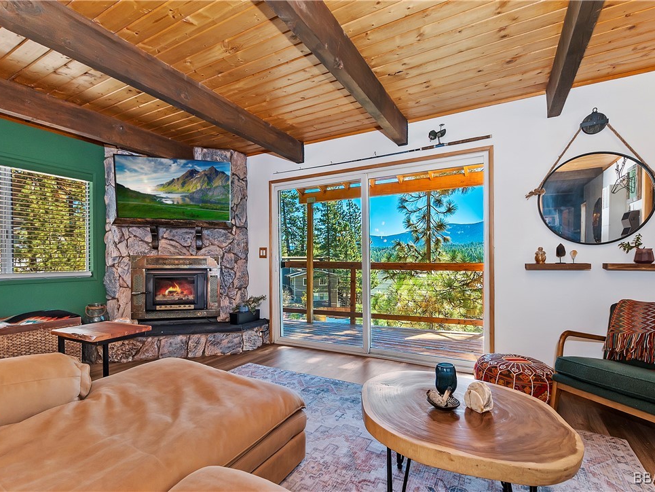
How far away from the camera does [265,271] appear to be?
4.72 metres

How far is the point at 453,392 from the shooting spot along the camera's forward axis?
1.65 m

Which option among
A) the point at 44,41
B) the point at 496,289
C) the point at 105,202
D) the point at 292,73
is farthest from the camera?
the point at 105,202

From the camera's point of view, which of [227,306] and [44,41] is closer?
[44,41]

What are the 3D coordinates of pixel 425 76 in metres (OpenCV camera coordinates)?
(0.80, -1.39, 2.82)

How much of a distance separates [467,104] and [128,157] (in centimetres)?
371

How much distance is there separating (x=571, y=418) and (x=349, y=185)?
3022 millimetres

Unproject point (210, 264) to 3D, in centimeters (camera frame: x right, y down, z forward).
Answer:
(-151, 23, 433)

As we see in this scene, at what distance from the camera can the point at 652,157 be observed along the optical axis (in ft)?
9.19

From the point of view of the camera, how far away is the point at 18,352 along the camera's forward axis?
2.99 metres

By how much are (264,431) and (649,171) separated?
3.42m

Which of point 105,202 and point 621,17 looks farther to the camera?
point 105,202

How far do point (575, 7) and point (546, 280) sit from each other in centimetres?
214

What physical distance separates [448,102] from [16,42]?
3466 millimetres

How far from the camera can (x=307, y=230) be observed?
4.55m

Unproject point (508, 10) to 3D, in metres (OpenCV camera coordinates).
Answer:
(1.08, -1.41, 2.08)

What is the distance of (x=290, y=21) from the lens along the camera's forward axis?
1781 millimetres

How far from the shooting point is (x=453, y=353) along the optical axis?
3800mm

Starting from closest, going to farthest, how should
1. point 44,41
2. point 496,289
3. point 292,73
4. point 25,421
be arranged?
point 25,421
point 44,41
point 292,73
point 496,289

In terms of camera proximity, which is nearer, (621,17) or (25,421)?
(25,421)

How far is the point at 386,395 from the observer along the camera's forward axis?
5.65ft

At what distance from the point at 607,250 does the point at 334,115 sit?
2745 millimetres

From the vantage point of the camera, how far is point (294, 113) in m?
3.54
